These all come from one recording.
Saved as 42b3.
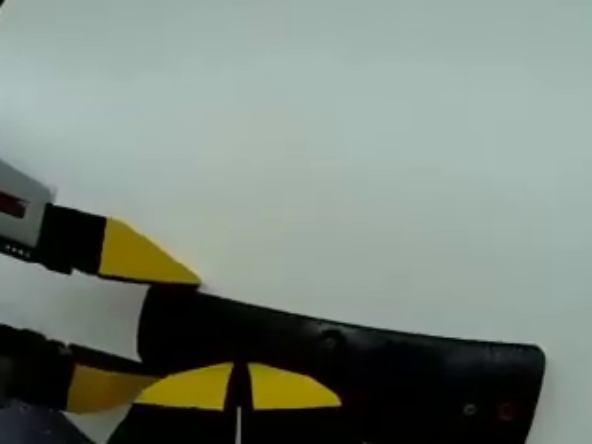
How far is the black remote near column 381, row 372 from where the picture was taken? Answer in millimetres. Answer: 119 mm.
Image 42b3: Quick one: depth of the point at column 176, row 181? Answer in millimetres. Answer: 185 mm.
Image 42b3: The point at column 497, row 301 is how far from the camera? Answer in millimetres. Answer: 115 mm.
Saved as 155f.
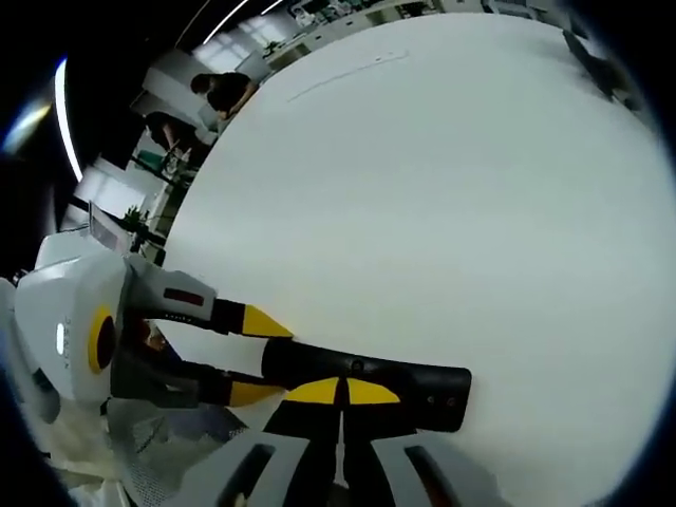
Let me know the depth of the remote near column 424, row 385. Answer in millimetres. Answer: 105 mm.
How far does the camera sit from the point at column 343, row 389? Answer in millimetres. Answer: 96 mm.
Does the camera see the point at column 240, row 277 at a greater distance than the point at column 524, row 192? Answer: Yep.
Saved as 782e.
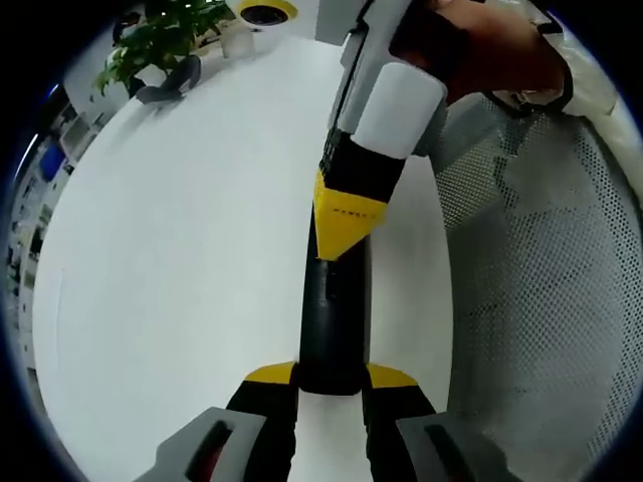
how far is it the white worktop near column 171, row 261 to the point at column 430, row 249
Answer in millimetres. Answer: 217 mm.
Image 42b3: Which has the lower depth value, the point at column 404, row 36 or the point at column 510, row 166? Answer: The point at column 510, row 166.
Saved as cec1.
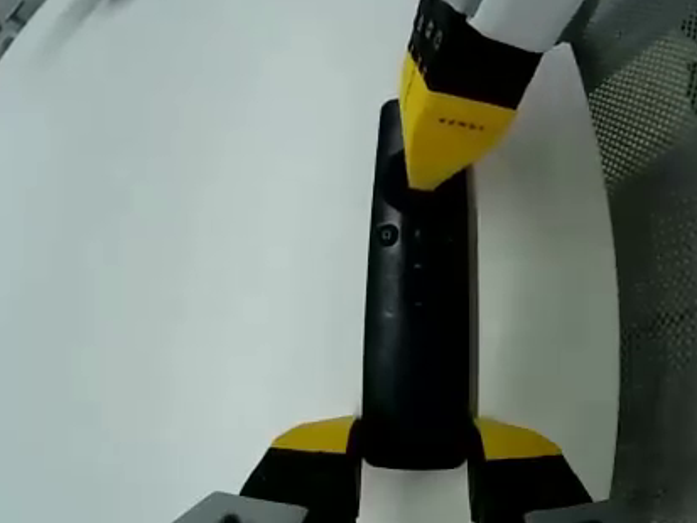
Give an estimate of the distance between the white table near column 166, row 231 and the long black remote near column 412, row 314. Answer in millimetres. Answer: 131 mm.
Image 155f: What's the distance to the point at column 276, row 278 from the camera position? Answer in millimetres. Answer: 208 mm.
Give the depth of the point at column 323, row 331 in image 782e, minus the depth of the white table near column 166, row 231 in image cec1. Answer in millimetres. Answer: -49 mm.
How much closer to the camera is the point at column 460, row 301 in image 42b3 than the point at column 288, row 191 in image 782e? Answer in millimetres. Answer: 50 mm.
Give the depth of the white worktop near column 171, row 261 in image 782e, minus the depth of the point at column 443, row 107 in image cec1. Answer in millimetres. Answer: 61 mm.
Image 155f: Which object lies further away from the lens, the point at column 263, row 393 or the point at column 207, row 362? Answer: The point at column 207, row 362.
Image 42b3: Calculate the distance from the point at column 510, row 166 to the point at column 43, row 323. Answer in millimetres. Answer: 267 mm.
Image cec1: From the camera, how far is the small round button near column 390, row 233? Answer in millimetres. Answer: 137 mm.
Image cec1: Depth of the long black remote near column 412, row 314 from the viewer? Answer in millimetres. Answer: 128 mm.
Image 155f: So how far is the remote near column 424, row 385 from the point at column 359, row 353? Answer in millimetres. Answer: 50 mm.
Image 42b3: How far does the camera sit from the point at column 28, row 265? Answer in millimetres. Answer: 236 mm.
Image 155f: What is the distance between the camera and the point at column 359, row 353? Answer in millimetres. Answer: 142 mm.
